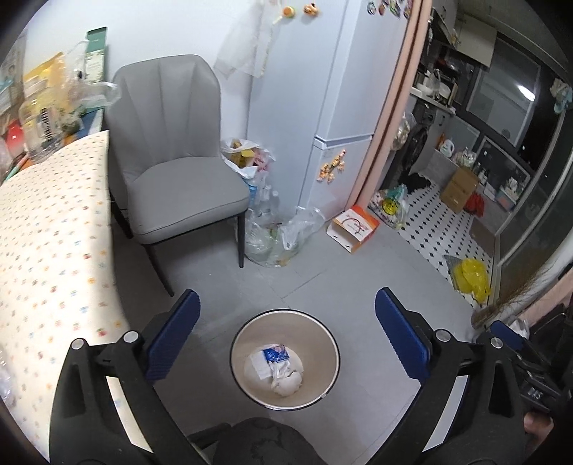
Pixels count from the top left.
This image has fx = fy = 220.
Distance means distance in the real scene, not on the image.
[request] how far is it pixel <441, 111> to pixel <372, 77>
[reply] Looks like 149.5 cm.
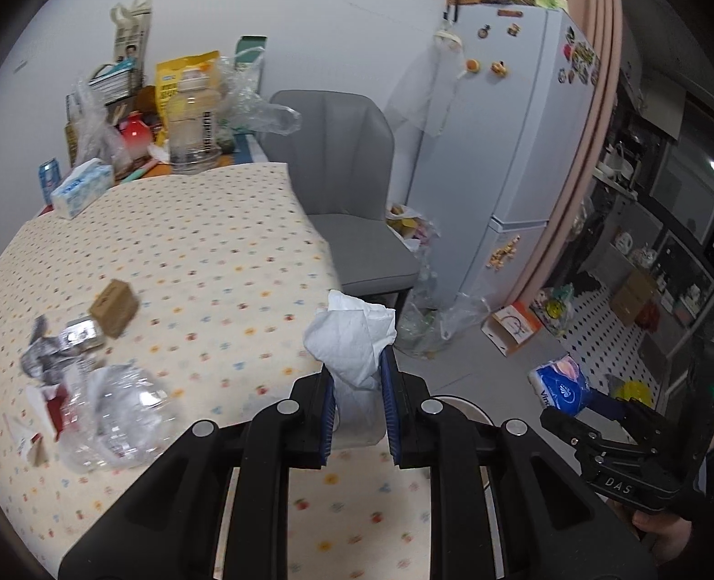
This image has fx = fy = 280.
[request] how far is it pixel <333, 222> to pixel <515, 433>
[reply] Looks like 96.2 cm.
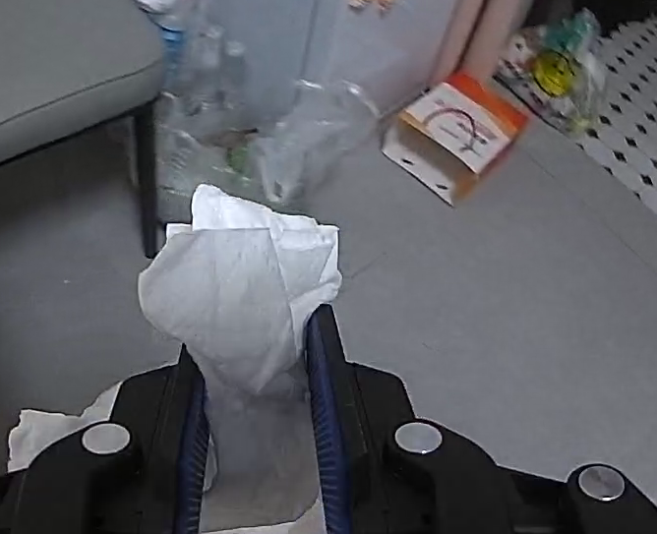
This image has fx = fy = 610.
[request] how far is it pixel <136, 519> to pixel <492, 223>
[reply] Looks like 123.9 cm.
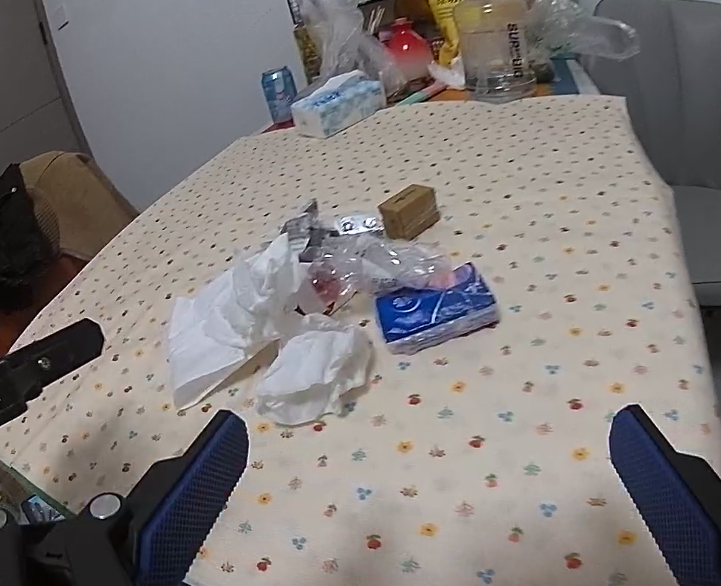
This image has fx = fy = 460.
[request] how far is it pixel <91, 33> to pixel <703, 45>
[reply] Looks like 201.0 cm.
